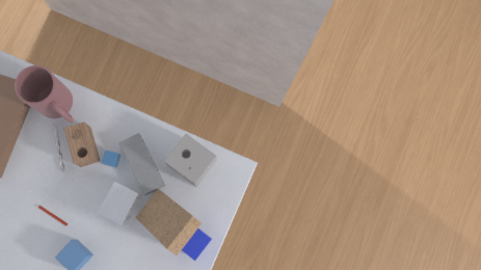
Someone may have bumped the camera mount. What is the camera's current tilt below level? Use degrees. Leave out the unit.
79
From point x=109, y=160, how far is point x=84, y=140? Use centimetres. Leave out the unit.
5.6
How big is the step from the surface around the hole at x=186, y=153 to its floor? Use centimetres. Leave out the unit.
2.0
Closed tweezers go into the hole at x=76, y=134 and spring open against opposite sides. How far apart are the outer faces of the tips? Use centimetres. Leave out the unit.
1.8
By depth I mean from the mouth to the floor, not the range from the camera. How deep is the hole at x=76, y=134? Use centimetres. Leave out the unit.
0.6
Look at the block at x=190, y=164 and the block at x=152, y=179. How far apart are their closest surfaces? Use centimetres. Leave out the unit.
1.9
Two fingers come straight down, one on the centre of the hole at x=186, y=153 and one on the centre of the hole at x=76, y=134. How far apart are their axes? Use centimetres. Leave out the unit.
19.4
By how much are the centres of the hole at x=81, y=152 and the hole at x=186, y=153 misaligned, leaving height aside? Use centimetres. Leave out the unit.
18.0
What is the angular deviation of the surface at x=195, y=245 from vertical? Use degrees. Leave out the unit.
90
